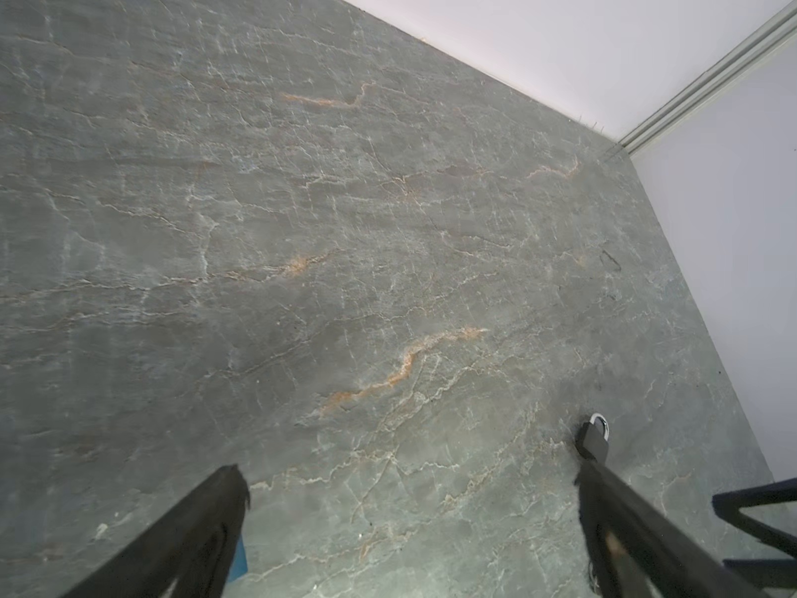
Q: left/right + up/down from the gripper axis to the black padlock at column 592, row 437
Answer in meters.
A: To center the black padlock at column 592, row 437 on the tool axis, the gripper moves 0.187m to the right and 0.176m down.
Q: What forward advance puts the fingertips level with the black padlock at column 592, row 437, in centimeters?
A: The approach-axis offset between the TCP and the black padlock at column 592, row 437 is 17.2cm.
